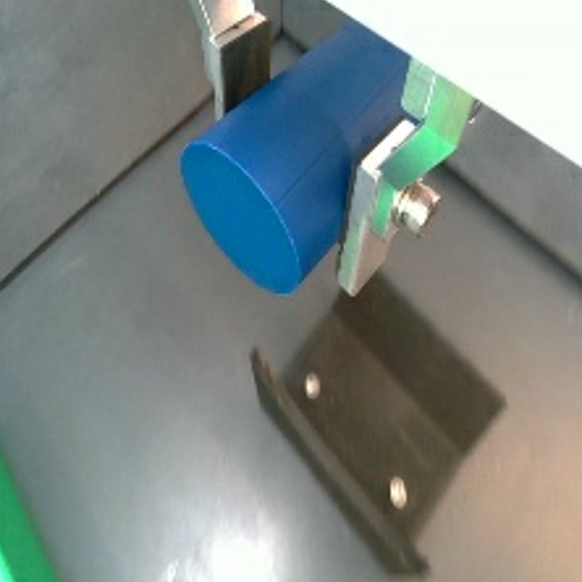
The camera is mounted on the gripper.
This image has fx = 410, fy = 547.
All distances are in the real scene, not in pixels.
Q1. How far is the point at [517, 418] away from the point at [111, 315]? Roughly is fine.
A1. 12 inches.

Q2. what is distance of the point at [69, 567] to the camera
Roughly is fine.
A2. 10 inches.

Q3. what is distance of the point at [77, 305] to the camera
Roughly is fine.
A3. 13 inches.

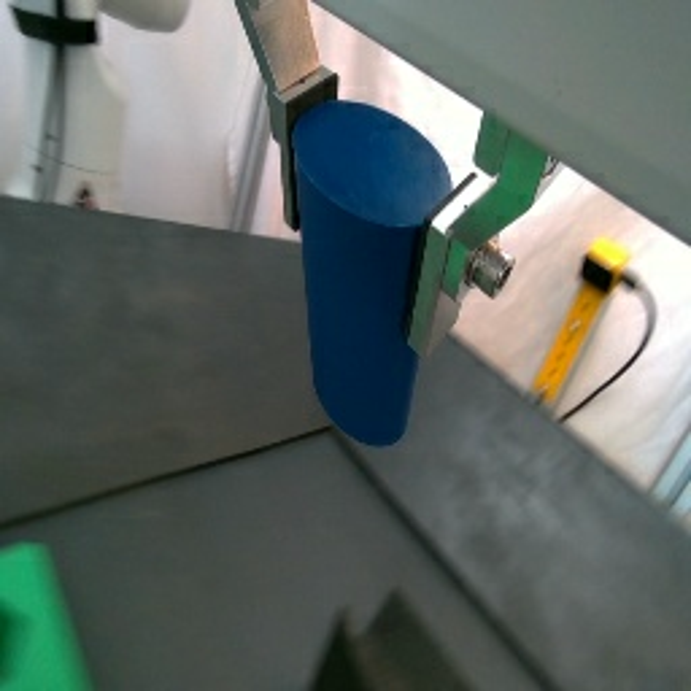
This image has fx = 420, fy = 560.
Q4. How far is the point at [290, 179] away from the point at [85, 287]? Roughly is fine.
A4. 14 inches.

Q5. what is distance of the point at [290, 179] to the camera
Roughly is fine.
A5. 5 inches.

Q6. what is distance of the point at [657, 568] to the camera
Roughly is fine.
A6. 18 inches.

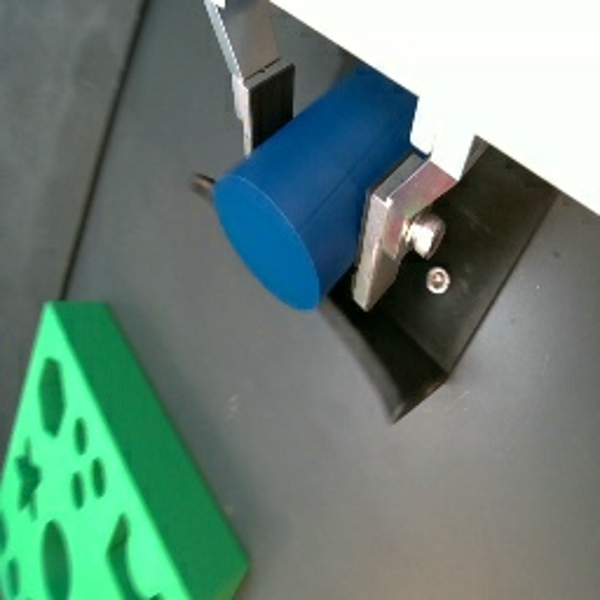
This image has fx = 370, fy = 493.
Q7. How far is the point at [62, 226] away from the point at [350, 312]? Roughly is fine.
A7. 13 inches.

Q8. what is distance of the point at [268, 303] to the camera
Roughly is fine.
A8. 9 inches.

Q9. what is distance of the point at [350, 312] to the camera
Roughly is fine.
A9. 6 inches.

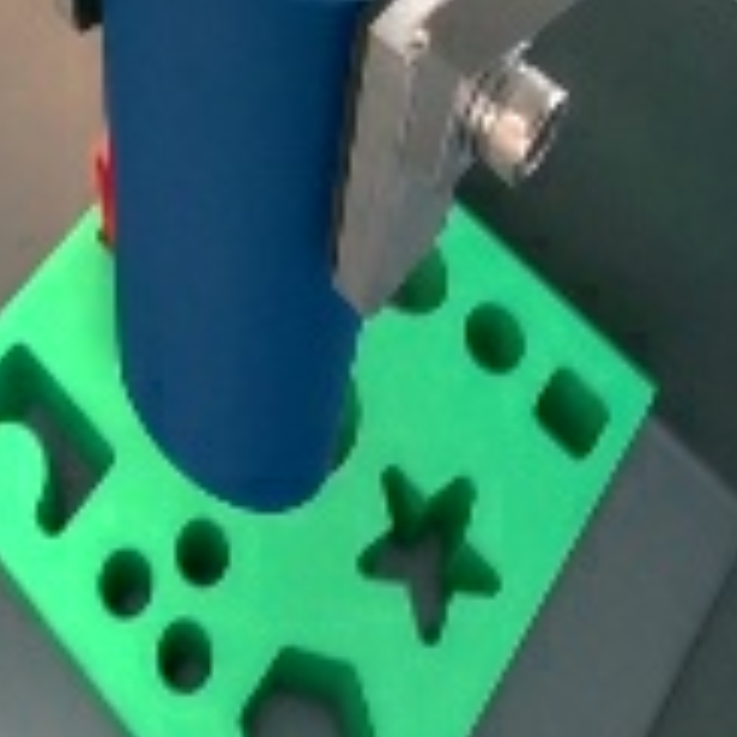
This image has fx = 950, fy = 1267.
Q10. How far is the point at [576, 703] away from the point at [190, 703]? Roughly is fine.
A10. 7 inches.

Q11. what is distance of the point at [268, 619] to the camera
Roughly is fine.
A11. 15 inches.

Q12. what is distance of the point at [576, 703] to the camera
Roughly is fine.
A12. 17 inches.

